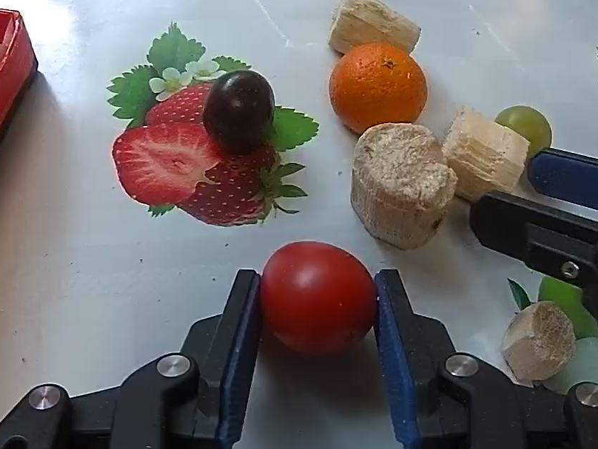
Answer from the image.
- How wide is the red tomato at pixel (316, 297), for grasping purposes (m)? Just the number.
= 0.030
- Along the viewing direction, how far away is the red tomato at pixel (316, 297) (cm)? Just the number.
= 10.2
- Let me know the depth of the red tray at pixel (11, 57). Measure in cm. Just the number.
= 12.3
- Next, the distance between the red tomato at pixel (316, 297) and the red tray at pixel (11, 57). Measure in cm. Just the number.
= 12.9
